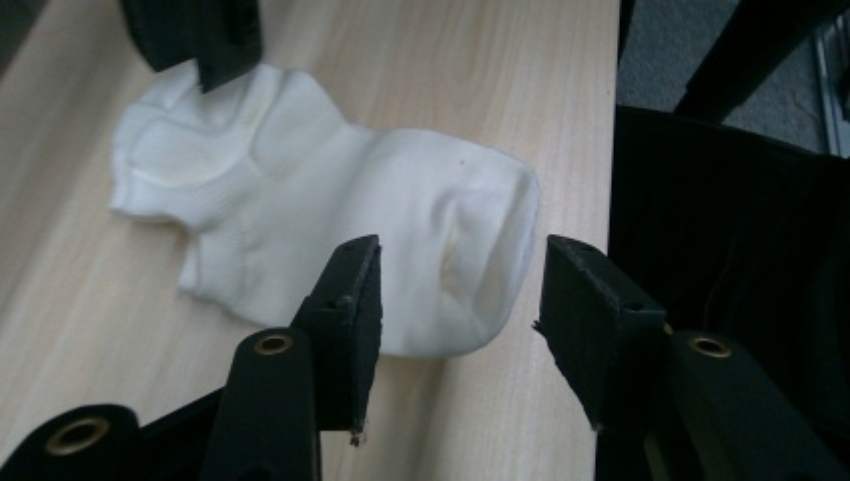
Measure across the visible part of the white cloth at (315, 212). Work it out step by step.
Real size ≈ 15.4 cm
Opposite edges: (116, 130), (517, 295)
Apparent size = √((517 - 116)² + (295 - 130)²) = 434 px
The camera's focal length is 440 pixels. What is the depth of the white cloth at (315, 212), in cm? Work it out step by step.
Depth = focal length × real size / apparent size = 440 × 15.4 / 434 = 15.6 cm
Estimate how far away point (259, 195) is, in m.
0.17
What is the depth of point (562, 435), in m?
0.15
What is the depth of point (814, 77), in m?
1.02
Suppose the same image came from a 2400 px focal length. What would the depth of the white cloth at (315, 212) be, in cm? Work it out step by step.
Depth = focal length × real size / apparent size = 2400 × 15.4 / 434 = 85.2 cm
